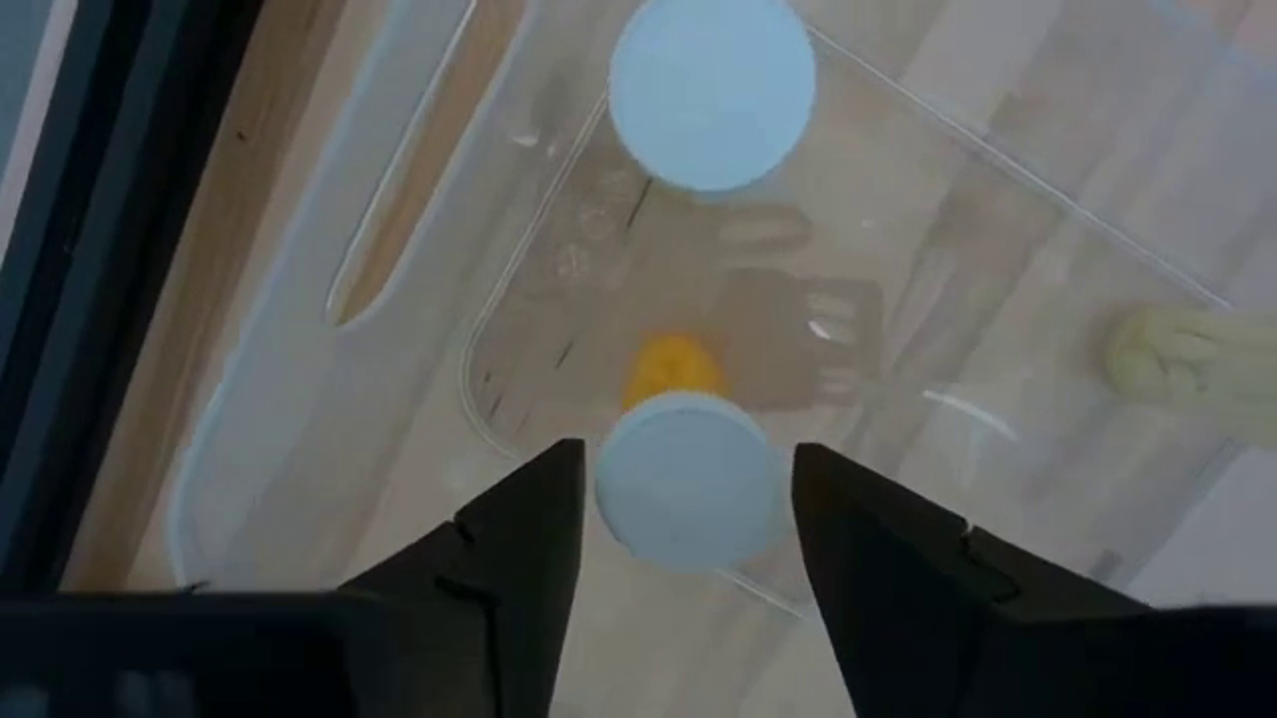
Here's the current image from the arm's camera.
Q: Planning a pinch grasp on the white-capped medicine bottle at <689, 479>: how wide is it? Reply in plain English.
A: Just about 2.4 cm.
Q: Work out how far the white-capped medicine bottle at <689, 479> is from the camera's viewpoint. Reply in plain English.
A: The depth is 8.8 cm.
